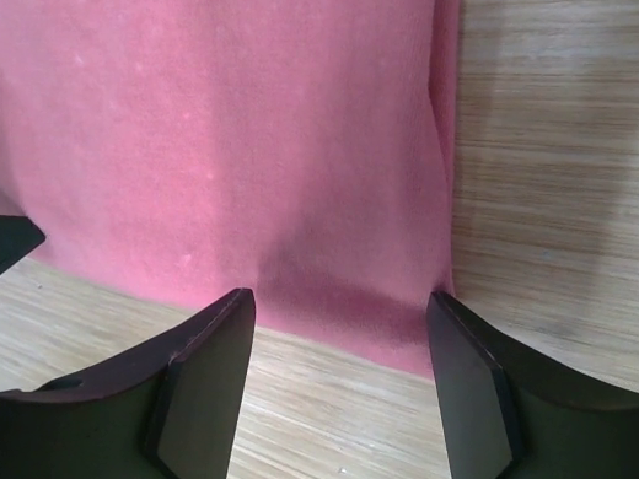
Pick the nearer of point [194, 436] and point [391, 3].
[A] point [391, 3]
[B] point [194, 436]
[B]
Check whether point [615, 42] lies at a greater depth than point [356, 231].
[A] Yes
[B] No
[B]
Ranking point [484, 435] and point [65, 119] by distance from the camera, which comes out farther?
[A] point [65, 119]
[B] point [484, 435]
[A]
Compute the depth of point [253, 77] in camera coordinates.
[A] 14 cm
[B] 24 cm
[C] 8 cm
[A]
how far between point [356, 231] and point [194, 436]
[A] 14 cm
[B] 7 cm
[B]
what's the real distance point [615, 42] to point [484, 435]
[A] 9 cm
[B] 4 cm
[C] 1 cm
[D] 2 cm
[A]
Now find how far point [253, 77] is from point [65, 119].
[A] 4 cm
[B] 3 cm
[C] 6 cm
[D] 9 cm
[D]
